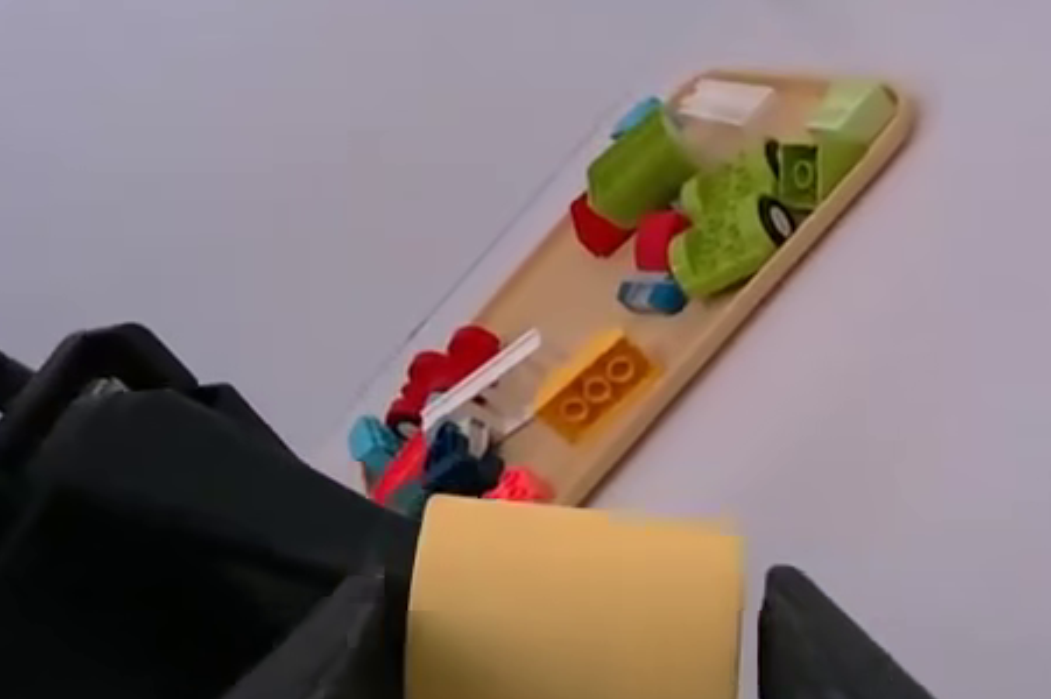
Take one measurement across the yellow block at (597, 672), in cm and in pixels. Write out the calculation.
Actual size ≈ 3.1 cm
Opposite edges: (406, 659), (736, 682)
Size in pixels = √((736 − 406)² + (682 − 659)²) = 331 px
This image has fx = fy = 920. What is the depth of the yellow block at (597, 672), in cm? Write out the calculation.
Depth = focal length × actual size / size in pixels = 920 × 3.1 / 331 = 8.6 cm
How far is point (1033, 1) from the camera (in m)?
0.444
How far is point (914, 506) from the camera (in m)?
0.300
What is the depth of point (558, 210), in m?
0.729
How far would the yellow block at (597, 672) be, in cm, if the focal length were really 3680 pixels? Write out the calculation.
Depth = focal length × actual size / size in pixels = 3680 × 3.1 / 331 = 34.5 cm
